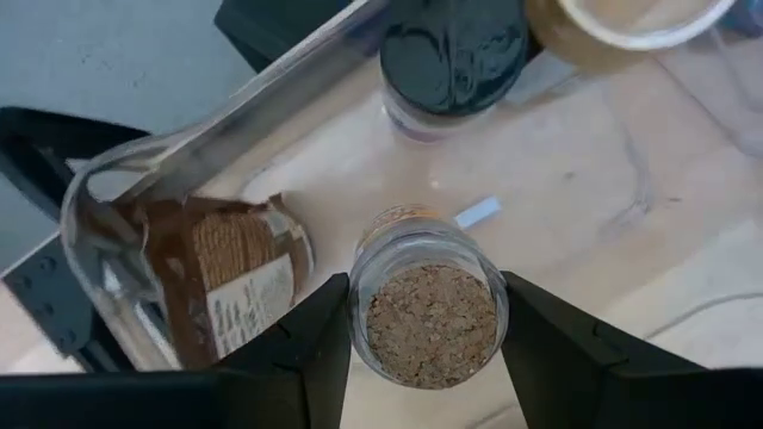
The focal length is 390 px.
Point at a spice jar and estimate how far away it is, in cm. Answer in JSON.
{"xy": [427, 315], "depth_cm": 8.5}
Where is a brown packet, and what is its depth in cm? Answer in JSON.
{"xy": [227, 250], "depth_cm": 14.7}
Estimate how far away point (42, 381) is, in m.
0.035
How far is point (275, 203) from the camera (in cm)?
22.4
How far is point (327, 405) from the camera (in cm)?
7.5
